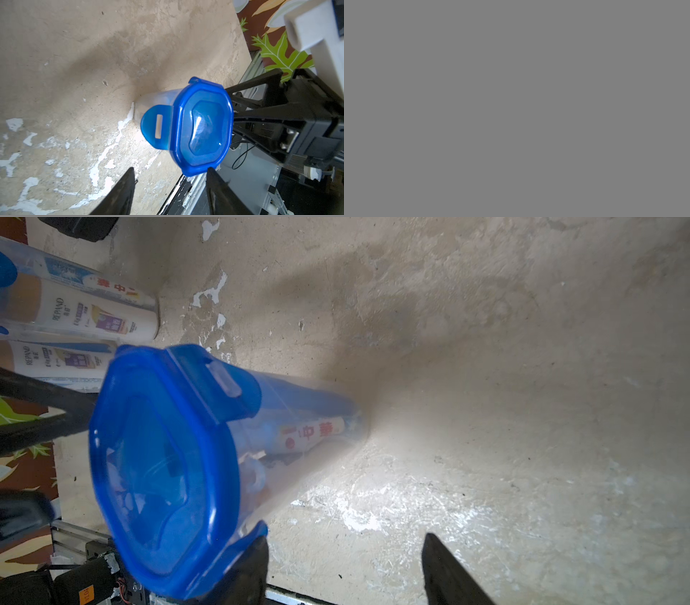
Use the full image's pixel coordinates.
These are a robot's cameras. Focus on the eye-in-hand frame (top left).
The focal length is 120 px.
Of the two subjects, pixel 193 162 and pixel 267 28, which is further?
pixel 267 28

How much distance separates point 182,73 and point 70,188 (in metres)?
0.28

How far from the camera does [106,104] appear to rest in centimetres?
19.9

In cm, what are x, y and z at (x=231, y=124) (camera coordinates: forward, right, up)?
(13.2, 6.6, -1.9)

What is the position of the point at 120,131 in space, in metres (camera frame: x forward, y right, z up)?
(0.213, -0.088, -0.043)

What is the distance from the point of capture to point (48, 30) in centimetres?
15.8

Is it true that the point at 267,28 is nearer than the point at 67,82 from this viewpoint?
No

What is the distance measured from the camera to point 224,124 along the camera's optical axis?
0.13m

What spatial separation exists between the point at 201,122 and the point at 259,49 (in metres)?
0.52

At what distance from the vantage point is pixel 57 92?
0.17 m

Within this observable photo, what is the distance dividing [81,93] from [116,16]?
0.13 meters

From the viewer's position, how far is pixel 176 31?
0.867 ft

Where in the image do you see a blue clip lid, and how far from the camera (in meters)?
(203, 128), 0.115 meters

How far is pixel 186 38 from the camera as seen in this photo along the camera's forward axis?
280 mm

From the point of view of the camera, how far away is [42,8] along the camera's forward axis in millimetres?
154

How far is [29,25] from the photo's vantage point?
149mm

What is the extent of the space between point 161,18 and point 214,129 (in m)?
0.23

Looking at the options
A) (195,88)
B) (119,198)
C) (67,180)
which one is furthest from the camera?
(67,180)
